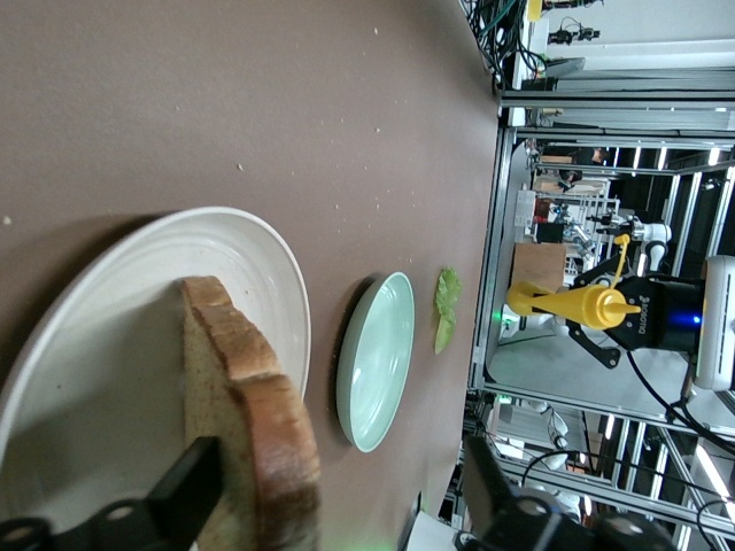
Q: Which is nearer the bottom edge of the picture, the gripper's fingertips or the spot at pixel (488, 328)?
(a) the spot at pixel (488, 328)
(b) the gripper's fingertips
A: b
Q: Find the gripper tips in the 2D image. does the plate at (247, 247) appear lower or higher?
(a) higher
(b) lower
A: a
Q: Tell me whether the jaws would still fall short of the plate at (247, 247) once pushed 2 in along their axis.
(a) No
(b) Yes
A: b
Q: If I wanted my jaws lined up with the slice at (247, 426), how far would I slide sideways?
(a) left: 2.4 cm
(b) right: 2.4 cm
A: a
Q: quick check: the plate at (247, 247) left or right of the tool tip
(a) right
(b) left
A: b
